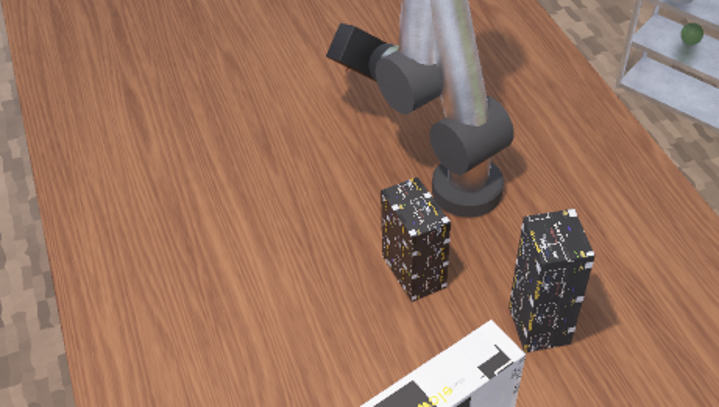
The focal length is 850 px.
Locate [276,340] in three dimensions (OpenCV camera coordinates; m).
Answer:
(-0.116, 0.194, 1.210)

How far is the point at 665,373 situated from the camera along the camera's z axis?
3.747ft

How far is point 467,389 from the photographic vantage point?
82.3 centimetres

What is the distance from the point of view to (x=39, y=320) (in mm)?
2140

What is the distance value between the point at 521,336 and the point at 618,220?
29.3 cm

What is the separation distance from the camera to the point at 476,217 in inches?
53.20

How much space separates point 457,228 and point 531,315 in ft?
0.858

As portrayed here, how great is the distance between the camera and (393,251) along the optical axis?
4.064 ft

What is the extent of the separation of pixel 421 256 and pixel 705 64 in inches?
64.79

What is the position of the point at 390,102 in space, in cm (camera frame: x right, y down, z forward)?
(4.7, -15.0, 126.9)

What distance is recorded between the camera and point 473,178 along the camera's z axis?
1.317m

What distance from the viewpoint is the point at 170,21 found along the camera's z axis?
5.661 ft

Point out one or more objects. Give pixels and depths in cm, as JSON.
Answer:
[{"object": "box", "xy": [415, 237], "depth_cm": 113.8}]

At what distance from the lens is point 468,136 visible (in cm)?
124.2
